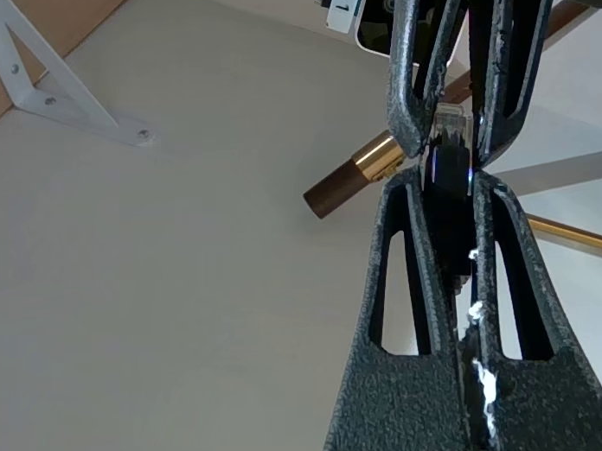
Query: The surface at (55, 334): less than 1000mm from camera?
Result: yes
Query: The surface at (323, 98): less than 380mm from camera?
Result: no
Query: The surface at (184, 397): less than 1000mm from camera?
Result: yes
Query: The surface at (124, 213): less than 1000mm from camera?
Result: yes
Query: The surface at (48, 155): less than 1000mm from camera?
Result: yes
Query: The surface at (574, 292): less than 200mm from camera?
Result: no
